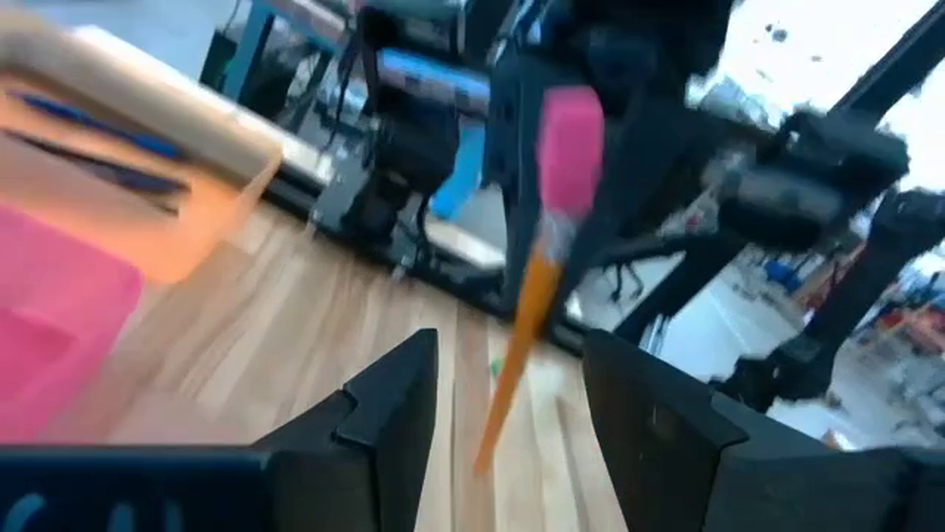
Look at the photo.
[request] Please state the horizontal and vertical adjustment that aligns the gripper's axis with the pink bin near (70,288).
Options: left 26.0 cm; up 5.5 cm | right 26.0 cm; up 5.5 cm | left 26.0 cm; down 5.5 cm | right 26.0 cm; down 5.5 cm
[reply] left 26.0 cm; down 5.5 cm
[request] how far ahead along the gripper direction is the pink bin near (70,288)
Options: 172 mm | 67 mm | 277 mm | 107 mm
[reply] 172 mm
